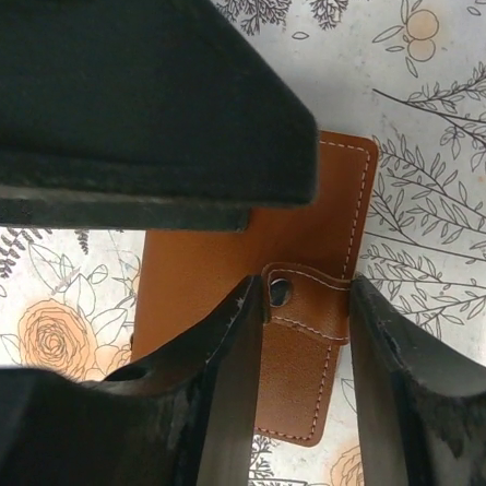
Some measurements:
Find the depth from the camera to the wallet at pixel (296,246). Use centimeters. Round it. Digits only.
15
